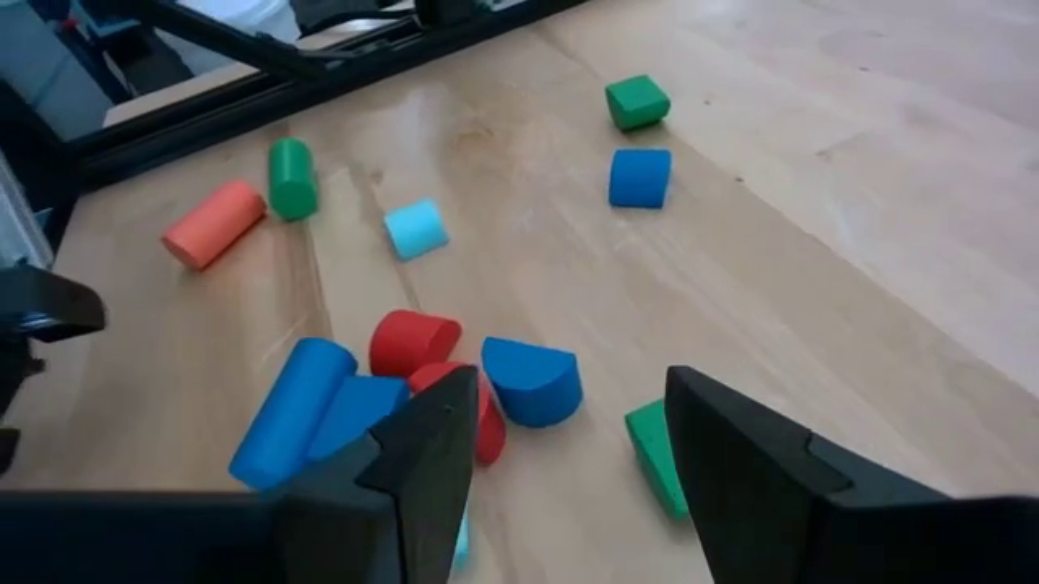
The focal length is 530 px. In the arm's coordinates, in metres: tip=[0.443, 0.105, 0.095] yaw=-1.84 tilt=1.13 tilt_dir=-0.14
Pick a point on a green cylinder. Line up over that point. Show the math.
Green cylinder: at (289, 176)
Going straight down, the gripper lands at: (630, 541)
Error right in the picture ≈ -0.181 m
Error up in the picture ≈ 0.227 m
Picture right, in the arm's axes = (cos(yaw), sin(yaw)) = (cos(-1.84), sin(-1.84)) = (-0.266, -0.964)
Picture up, in the arm's axes = (-sin(yaw), cos(yaw)) = (0.964, -0.266)
Move = error right · picture right + error up · picture up = -0.181 · (-0.266, -0.964) + 0.227 · (0.964, -0.266) = (0.267, 0.114) m
Target = tip + move = (0.443, 0.105) + (0.267, 0.114) = (0.710, 0.219) m
Distance to move = √(0.267² + 0.114²) = 0.290 m
Lined up to begin with (within 0.02 m)? 0.290 ≥ 0.02, so no
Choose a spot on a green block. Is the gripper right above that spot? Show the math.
Green block: at (650, 455)
Going straight down, the gripper lands at: (630, 541)
Error right in the picture ≈ 0.012 m
Error up in the picture ≈ 0.021 m
Picture right, in the arm's axes = (cos(yaw), sin(yaw)) = (cos(-1.84), sin(-1.84)) = (-0.266, -0.964)
Picture up, in the arm's axes = (-sin(yaw), cos(yaw)) = (0.964, -0.266)
Move = error right · picture right + error up · picture up = 0.012 · (-0.266, -0.964) + 0.021 · (0.964, -0.266) = (0.017, -0.017) m
Target = tip + move = (0.443, 0.105) + (0.017, -0.017) = (0.460, 0.088) m
Distance to move = √(0.017² + (-0.017)²) = 0.024 m
Lined up (within 0.02 m)? 0.024 ≥ 0.02, so no
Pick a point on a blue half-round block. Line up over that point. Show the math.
Blue half-round block: at (534, 382)
Going straight down, the gripper lands at: (630, 541)
Error right in the picture ≈ -0.025 m
Error up in the picture ≈ 0.049 m
Picture right, in the arm's axes = (cos(yaw), sin(yaw)) = (cos(-1.84), sin(-1.84)) = (-0.266, -0.964)
Picture up, in the arm's axes = (-sin(yaw), cos(yaw)) = (0.964, -0.266)
Move = error right · picture right + error up · picture up = -0.025 · (-0.266, -0.964) + 0.049 · (0.964, -0.266) = (0.054, 0.011) m
Target = tip + move = (0.443, 0.105) + (0.054, 0.011) = (0.497, 0.116) m
Distance to move = √(0.054² + 0.011²) = 0.055 m
Lined up to begin with (within 0.02 m)? 0.055 ≥ 0.02, so no
